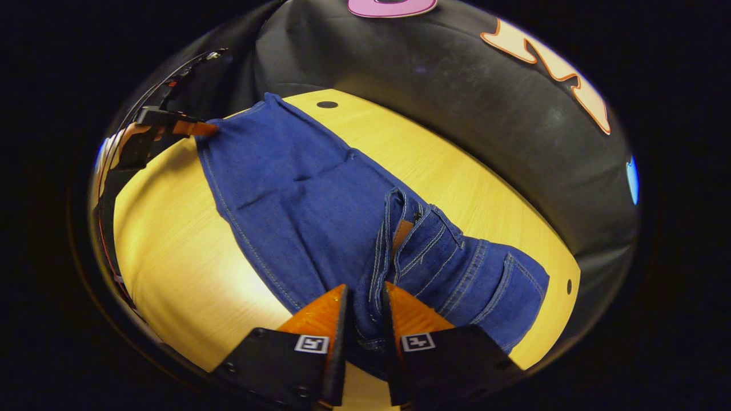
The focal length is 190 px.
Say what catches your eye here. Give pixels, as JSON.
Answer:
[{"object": "bunched waistband", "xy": [394, 250]}, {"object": "wooden table", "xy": [171, 250]}]

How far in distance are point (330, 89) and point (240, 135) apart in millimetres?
307

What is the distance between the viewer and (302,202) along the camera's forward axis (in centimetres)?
19.4

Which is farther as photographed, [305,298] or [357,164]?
[357,164]

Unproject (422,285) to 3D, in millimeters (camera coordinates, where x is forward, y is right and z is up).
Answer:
(151, 53, -79)

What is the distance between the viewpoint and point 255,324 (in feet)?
0.36

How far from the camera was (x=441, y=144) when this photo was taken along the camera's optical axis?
31.7cm

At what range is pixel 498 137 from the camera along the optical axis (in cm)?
26.9

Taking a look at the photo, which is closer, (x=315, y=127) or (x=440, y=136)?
(x=315, y=127)

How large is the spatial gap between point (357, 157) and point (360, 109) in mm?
186

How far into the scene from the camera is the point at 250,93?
1.499 ft

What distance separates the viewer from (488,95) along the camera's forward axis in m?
0.21

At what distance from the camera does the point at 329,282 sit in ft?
0.49

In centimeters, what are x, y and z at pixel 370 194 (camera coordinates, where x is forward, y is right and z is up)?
(21.5, 0.6, 2.1)

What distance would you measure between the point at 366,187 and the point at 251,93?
0.70m

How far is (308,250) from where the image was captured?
0.16 m

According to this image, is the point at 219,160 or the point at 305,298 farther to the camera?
the point at 219,160

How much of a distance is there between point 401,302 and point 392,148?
25.0 centimetres
